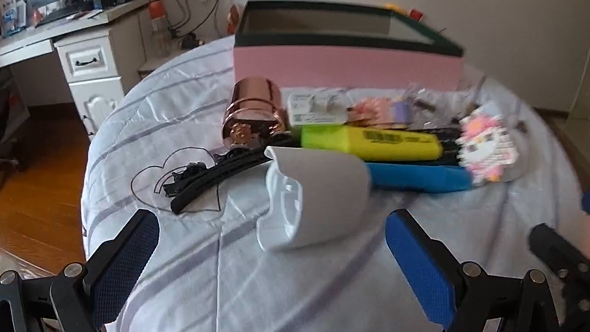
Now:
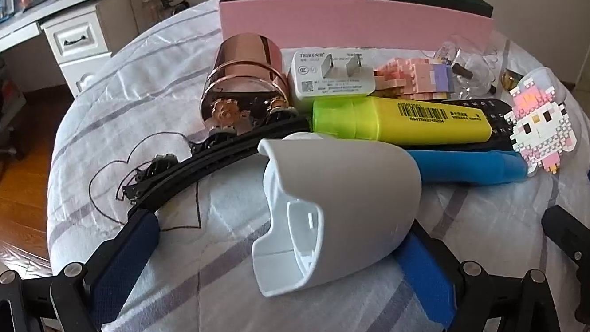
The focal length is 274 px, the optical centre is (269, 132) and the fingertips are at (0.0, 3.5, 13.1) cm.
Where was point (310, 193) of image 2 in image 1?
[298, 176]
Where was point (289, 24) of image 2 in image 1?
[288, 68]
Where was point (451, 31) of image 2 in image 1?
[424, 72]
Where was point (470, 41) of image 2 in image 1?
[442, 80]
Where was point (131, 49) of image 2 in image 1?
[155, 78]
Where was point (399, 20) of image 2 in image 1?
[379, 65]
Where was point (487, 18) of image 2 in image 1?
[458, 59]
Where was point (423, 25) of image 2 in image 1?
[399, 69]
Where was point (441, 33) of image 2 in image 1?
[415, 74]
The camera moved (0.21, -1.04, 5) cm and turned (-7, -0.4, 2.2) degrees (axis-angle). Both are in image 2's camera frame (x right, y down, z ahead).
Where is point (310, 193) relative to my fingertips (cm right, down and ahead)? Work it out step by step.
In image 1: (298, 176)
Lens distortion: small
Without the rotation = (298, 176) rotated by (7, 0.4, -2.2) degrees = (301, 141)
Shift in y = 141 - 193 = -52 px
Pixels from centre = 141 - 132 = 9 px
Depth = (focal length · move down - pixels from centre · move ahead) / shift = (274 · (-1.04) - 9 · 5) / (-52) = (-284.96 - 45) / (-52) = -329.96 / (-52) = 6.3 cm
Right of the camera = (x - centre x) · depth / focal length = (310 - 269) · 6.3 / 274 = 0.9 cm
Down from the camera = (y - centre y) · depth / focal length = (193 - 132) · 6.3 / 274 = 1.4 cm
Offset = (right, down, depth) - fingertips = (0.9, 1.4, 6.3) - (0.0, 3.5, 13.1) = (0.9, -2.1, -6.8) cm
Between the fingers? no
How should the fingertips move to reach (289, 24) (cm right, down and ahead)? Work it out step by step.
In image 1: (288, 68)
Lens distortion: small
Without the rotation = (288, 68) rotated by (7, 0.4, -2.2) degrees = (287, 31)
Shift in y = 31 - 24 = 7 px, too small to triangulate
Depth ≈ 20.4 cm
Right of the camera ≈ 1.6 cm
Down from the camera ≈ -8.5 cm
Offset = (right, down, depth) - fingertips = (1.6, -8.5, 20.4) - (0.0, 3.5, 13.1) = (1.6, -12.0, 7.3) cm
Between the fingers? no
